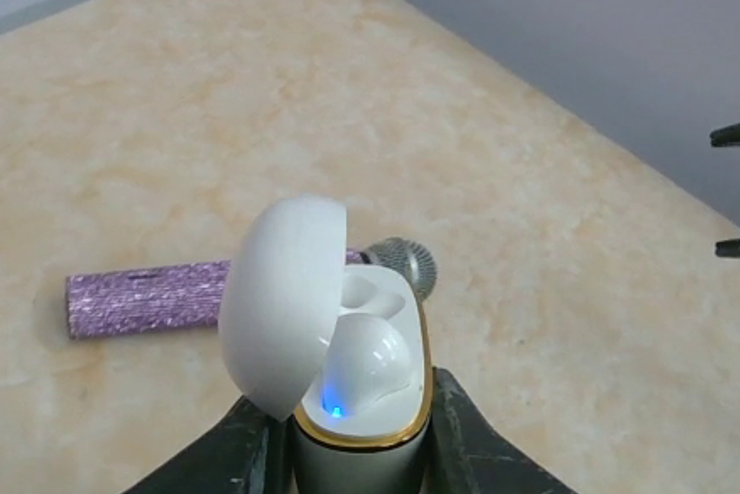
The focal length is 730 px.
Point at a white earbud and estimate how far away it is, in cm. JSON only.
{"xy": [369, 367], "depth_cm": 11.2}
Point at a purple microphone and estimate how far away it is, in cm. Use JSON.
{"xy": [154, 300], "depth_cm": 42.0}
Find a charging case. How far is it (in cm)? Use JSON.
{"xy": [318, 322], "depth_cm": 10.6}
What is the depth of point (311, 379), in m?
0.11
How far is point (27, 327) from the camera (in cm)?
42.2
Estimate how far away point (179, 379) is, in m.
0.43
